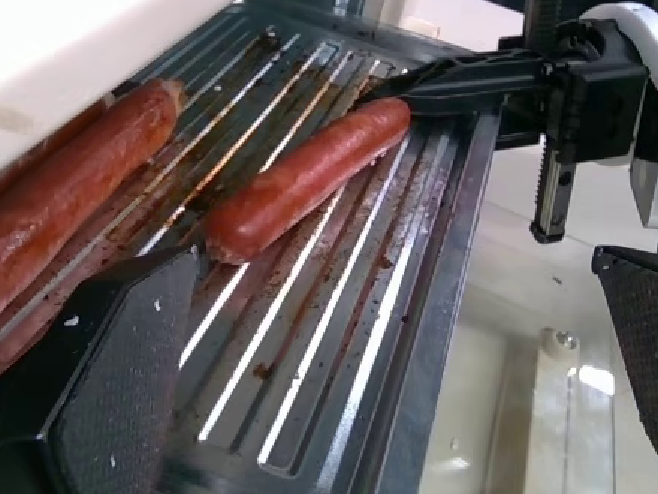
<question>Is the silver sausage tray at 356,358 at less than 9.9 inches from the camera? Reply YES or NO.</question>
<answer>YES.</answer>
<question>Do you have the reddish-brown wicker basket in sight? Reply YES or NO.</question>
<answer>NO.</answer>
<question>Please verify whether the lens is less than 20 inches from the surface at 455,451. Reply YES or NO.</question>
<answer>YES.</answer>
